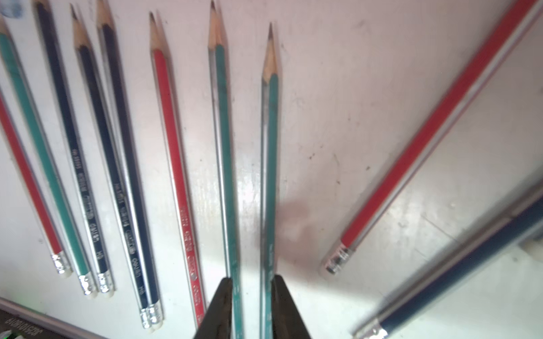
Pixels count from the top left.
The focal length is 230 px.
[request] Compare the depth of the spot at column 61, row 199 and the bare pencils at pixel column 171, row 134. Which is farther? Reply in plain English.
[reply] The spot at column 61, row 199 is further.
[request] What depth would a depth sensor at the camera report for the spot at column 505, row 154, in m? Reply in plain English.
[reply] Somewhere near 0.085 m.
[request] Please tell me whether the spot at column 272, row 179 or the spot at column 193, row 296 is farther from the camera. Reply in plain English.
[reply] The spot at column 193, row 296 is farther.
[request] What's the range from the camera to the spot at column 87, row 209, in m? Reply in plain English.
[reply] Its depth is about 0.136 m.
[request] What's the depth of the spot at column 226, row 227 in this frame, in m? Reply in plain English.
[reply] Close to 0.115 m.
[request] Compute the norm of the vector from the spot at column 226, row 227 to the bare pencils at pixel column 171, row 134. I need it in m. Reply in plain English.
[reply] About 0.052 m apart.
[request] what is distance between the spot at column 505, row 154 and the spot at column 272, row 179
I need it in m. Reply in plain English.
[reply] About 0.084 m apart.
[request] Give me the direct distance from the spot at column 61, row 199 to the spot at column 430, row 233. I need it in m. Reply in plain English.
[reply] Estimated: 0.210 m.
